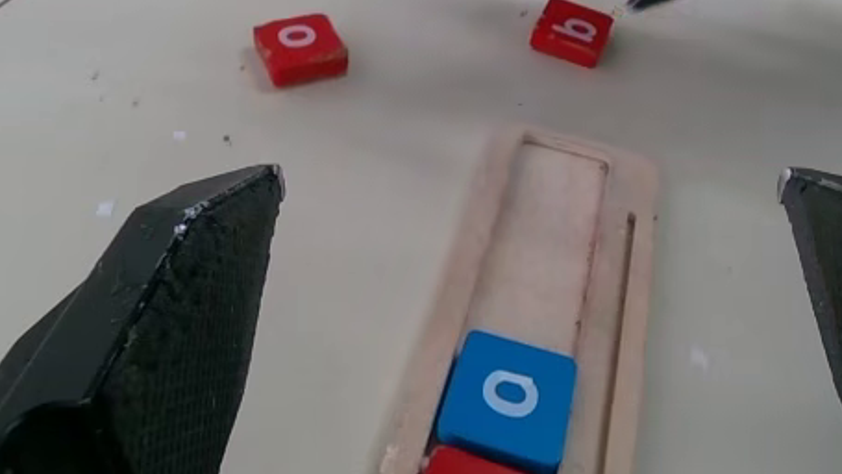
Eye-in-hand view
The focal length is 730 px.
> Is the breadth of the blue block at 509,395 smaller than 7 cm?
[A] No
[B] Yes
B
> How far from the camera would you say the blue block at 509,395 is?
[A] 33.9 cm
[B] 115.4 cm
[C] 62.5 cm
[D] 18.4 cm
D
